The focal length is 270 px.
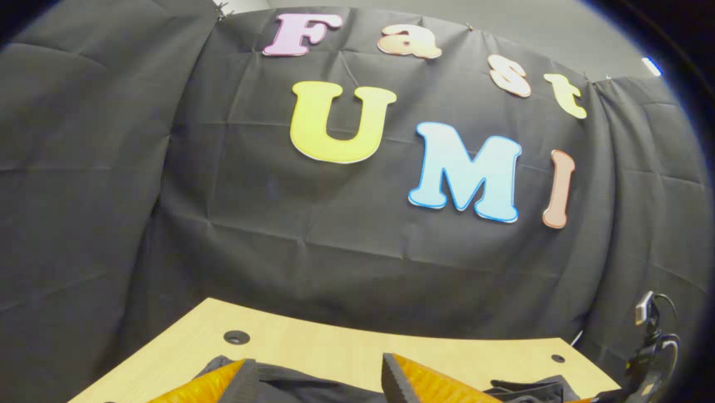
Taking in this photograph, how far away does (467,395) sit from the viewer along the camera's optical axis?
7.3 centimetres

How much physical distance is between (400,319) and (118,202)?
1159mm

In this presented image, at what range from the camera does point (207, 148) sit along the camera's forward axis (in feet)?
3.02

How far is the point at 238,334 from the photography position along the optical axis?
0.50 meters

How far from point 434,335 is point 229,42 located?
5.495 feet

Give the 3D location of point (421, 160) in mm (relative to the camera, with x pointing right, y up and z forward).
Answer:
(208, 154, 846)

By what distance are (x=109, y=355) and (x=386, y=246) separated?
50.68 inches

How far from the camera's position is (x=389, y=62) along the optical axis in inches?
35.83

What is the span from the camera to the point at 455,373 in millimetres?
472

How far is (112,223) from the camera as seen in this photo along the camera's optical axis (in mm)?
697

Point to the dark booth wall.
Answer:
[77,183]

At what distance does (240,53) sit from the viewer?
3.179 ft

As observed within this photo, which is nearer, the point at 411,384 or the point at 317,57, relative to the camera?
the point at 411,384

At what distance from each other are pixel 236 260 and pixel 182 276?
0.32 m

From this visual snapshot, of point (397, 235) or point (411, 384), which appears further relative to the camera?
point (397, 235)

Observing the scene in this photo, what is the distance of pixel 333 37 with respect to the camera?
3.116 ft

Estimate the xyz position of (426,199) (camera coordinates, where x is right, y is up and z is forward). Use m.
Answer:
(0.218, 0.010, 0.827)
